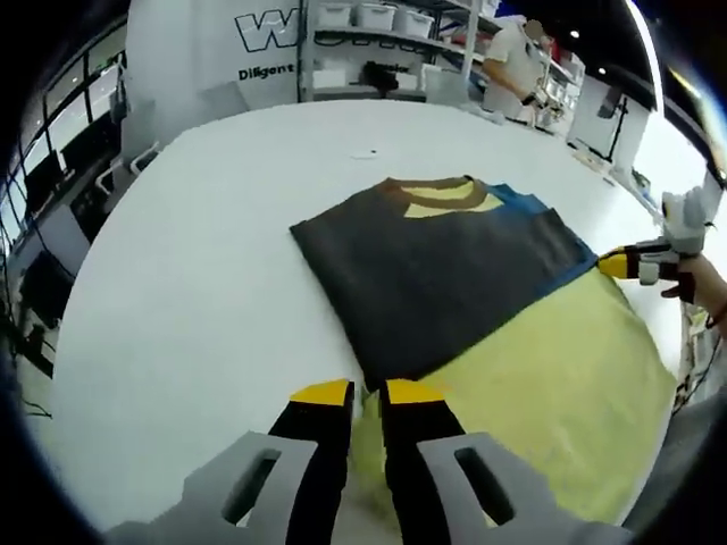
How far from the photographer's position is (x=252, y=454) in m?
0.045

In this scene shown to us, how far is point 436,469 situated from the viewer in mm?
43

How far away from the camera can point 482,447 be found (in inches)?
1.88

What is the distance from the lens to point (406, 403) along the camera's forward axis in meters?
0.080

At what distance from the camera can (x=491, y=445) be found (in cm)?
4.8

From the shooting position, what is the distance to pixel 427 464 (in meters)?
0.045

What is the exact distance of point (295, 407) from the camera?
0.248ft

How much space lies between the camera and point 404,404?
0.260ft
